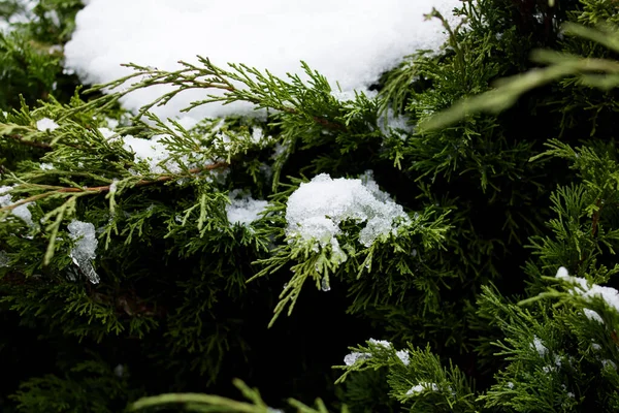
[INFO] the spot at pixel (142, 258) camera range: 476 mm
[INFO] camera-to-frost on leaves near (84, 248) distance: 428 mm
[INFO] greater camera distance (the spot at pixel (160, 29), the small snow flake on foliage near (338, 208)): The spot at pixel (160, 29)
